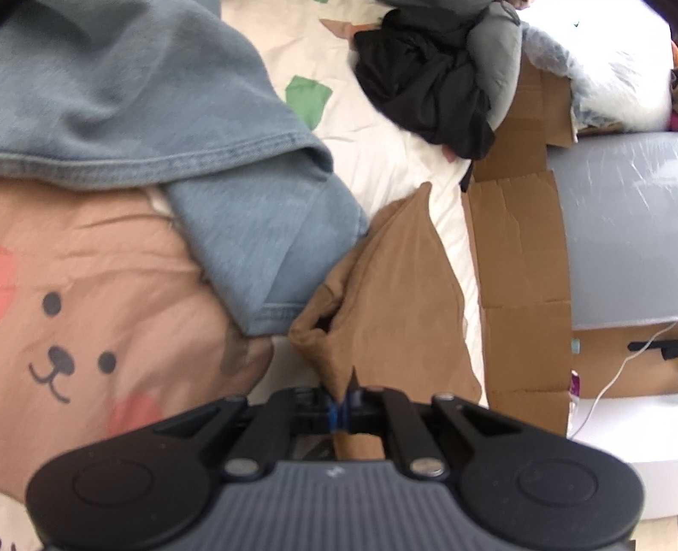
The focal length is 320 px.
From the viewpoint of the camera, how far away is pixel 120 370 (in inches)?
4.83

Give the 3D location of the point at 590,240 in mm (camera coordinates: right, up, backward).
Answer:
(568, 91, -543)

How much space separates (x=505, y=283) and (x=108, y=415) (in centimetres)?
74.1

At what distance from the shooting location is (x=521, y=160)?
0.602 meters

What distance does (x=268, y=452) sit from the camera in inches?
2.48

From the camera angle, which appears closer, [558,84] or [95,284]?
[95,284]

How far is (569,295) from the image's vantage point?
56.5 cm

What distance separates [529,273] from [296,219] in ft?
2.045

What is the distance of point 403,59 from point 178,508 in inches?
17.46

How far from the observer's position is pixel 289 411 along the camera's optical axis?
0.286 feet

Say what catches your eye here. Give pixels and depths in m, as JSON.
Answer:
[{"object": "white printed bedsheet", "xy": [381, 139], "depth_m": 0.333}, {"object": "folded blue-grey garment", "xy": [146, 105], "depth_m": 0.128}, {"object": "pink bear-print cloth", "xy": [82, 319], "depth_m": 0.110}, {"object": "brown garment", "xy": [398, 297], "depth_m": 0.297}]

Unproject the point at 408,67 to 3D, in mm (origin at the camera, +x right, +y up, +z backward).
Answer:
(91, 272, -339)

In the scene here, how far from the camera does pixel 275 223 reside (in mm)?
191

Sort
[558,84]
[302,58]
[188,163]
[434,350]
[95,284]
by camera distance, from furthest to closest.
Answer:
[558,84], [434,350], [302,58], [188,163], [95,284]

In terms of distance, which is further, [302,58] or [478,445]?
[302,58]

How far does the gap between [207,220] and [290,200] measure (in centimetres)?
6.3

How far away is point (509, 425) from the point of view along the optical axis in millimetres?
71

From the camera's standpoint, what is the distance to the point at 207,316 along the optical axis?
169mm
